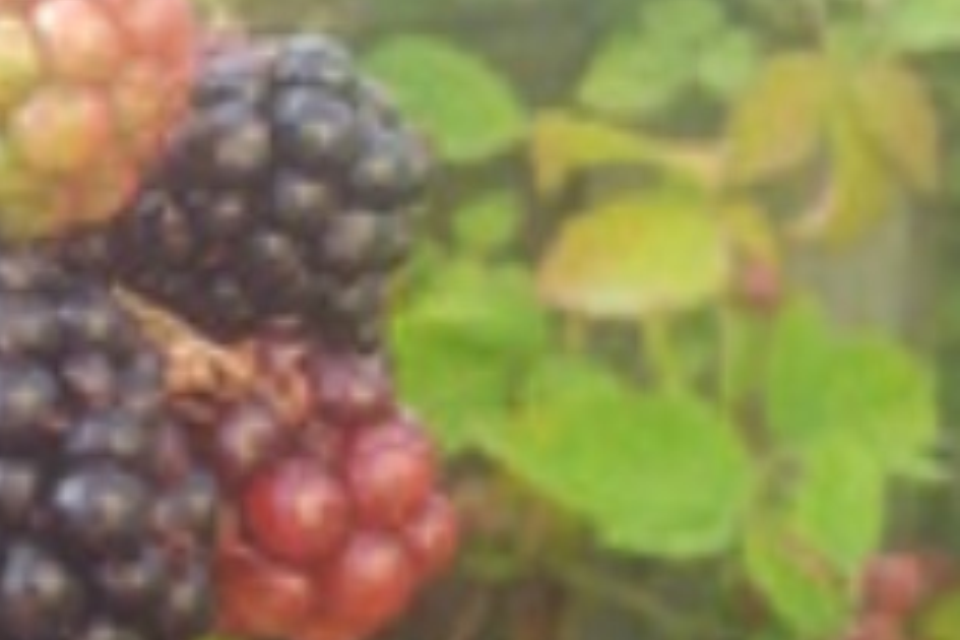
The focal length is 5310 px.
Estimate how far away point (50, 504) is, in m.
0.273
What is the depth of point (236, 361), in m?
0.281
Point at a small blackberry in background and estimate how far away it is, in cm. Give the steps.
Position in the image: (275, 199)
Endpoints: (184, 318), (364, 77)
Size in the image = √((364 - 184)² + (318 - 77)²) = 301 px
True size ≈ 1.6 cm
Depth = focal length · true size / size in the image = 5310 · 1.6 / 301 = 28.2 cm
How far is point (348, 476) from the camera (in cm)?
28.0
